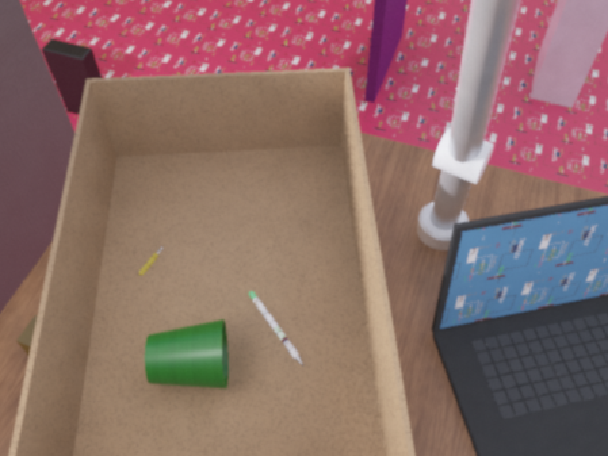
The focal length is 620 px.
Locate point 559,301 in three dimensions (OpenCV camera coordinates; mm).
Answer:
(364, 104, 884)

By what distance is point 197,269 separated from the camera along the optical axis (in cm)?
94.5

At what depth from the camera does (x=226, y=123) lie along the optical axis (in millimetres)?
1034

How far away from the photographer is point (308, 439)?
2.616 feet

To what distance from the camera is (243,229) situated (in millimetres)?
989

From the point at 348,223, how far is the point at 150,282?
0.317 metres

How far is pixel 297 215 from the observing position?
3.296 feet

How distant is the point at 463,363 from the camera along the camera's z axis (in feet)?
2.777

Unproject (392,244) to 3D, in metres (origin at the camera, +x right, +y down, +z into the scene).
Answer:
(0.137, 0.025, 0.975)

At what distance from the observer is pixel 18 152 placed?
4.217 feet

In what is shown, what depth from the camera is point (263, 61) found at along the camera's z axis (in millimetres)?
2563

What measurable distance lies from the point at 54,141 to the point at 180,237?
1.912 feet

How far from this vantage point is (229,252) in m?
0.964

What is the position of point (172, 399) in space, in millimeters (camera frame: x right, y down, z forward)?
(-173, 226, 828)
